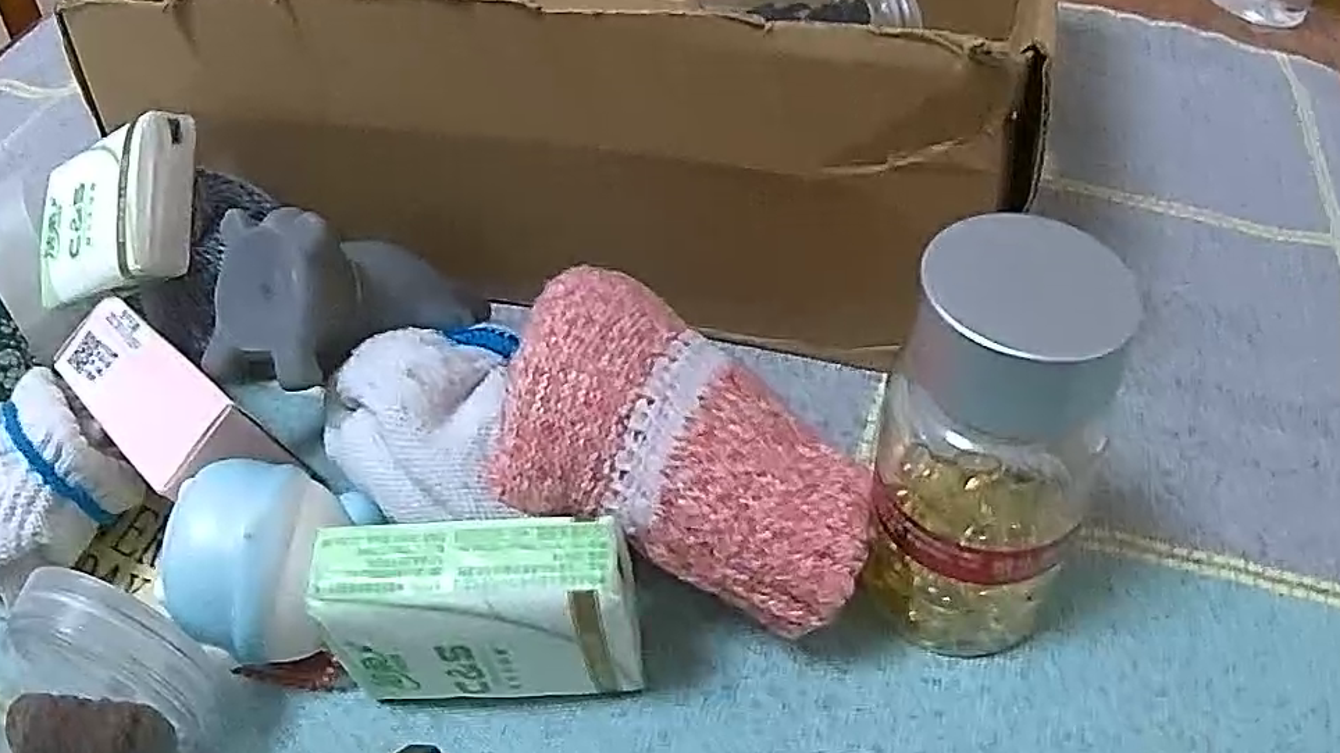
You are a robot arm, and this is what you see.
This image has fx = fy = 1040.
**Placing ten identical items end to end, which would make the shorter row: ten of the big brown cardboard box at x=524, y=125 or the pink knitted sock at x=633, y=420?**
the pink knitted sock

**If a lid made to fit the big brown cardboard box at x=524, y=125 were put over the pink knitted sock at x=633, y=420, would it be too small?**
no

